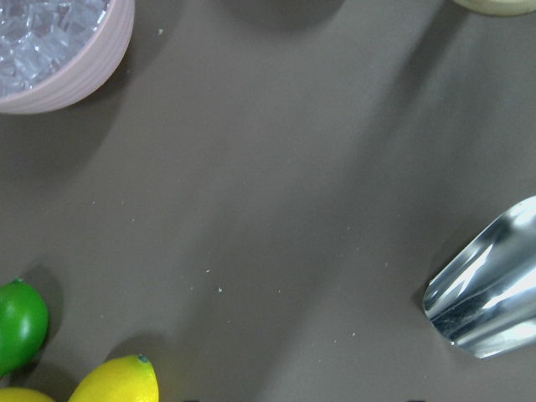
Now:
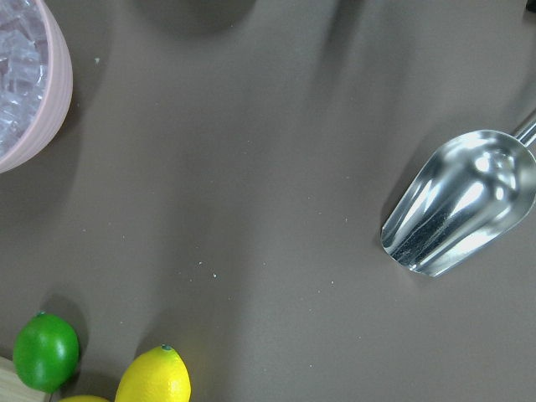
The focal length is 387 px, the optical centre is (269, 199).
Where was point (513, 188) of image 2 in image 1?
out of view
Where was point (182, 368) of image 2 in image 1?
[154, 389]
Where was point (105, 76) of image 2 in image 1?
[163, 49]
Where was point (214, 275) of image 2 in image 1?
[219, 290]
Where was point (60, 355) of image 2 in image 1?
[23, 333]
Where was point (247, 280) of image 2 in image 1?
[255, 305]
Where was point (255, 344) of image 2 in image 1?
[245, 384]
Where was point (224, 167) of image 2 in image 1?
[262, 171]
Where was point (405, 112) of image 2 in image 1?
[480, 159]
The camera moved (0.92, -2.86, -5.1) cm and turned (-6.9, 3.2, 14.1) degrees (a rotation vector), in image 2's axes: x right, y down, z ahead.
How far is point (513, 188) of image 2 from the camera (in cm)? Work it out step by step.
Same point in image 1: out of view, so can't triangulate
Depth ≈ 34.3 cm
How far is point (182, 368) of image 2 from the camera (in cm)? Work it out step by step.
Same point in image 1: (154, 389)
Lens distortion: small
Without the rotation = (154, 389) rotated by (6.9, -3.2, -14.1) degrees = (180, 360)
Shift in y = 360 - 368 = -8 px, too small to triangulate
Depth ≈ 36.5 cm
